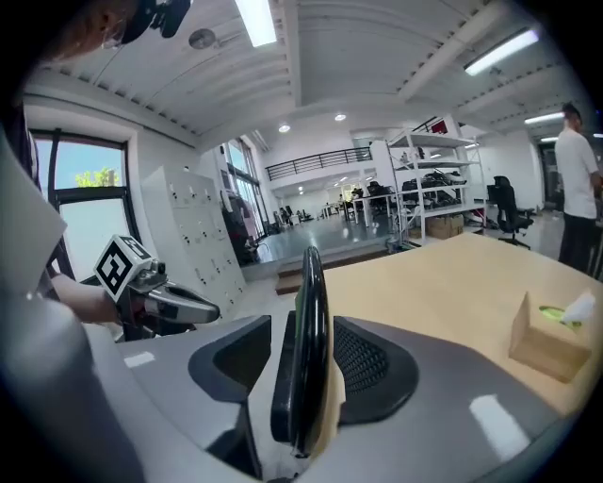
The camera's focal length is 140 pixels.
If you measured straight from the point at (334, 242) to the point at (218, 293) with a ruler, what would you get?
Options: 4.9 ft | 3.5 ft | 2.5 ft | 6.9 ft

6.9 ft

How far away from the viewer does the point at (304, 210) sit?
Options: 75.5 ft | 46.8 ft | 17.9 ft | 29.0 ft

17.9 ft

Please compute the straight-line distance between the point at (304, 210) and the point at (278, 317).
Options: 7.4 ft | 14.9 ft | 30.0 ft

14.9 ft

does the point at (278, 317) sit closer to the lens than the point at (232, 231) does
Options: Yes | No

Yes

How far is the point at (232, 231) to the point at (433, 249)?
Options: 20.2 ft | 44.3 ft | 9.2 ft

9.2 ft

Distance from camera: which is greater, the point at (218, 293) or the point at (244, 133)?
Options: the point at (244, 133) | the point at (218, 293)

the point at (244, 133)

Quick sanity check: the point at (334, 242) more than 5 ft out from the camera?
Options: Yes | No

Yes

